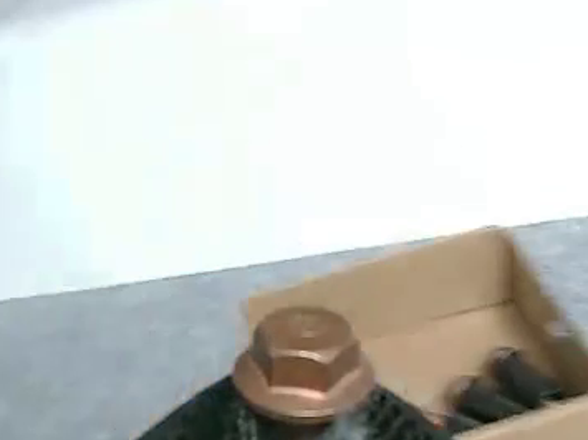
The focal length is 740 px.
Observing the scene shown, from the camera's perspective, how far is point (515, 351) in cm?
37.6

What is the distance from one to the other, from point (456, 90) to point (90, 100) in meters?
0.247

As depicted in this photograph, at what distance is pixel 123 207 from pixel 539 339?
0.318 meters

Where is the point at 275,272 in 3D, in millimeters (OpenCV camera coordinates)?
(-13, 39, 552)

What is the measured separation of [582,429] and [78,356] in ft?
1.199

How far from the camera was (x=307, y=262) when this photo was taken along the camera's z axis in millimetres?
549

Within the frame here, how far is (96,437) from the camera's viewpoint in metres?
0.442

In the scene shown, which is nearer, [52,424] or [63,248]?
[52,424]

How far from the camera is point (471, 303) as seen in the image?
415mm

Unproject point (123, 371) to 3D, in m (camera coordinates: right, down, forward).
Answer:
(-0.111, 0.099, 0.496)

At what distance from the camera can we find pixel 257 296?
16.30 inches

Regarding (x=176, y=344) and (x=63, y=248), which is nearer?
(x=176, y=344)

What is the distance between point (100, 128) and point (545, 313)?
327 mm

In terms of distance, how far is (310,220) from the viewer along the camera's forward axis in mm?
532

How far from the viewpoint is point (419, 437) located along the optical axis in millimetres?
106

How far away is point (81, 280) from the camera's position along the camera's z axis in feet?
1.998

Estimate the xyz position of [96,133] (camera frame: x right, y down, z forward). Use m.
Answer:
(-0.137, -0.060, 0.536)

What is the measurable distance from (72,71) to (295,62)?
0.154 meters

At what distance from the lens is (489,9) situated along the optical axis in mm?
433

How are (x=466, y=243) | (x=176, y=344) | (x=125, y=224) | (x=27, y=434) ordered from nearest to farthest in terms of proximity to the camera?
(x=466, y=243) < (x=27, y=434) < (x=176, y=344) < (x=125, y=224)

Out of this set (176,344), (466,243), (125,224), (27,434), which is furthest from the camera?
(125,224)

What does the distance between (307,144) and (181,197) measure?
0.106 metres
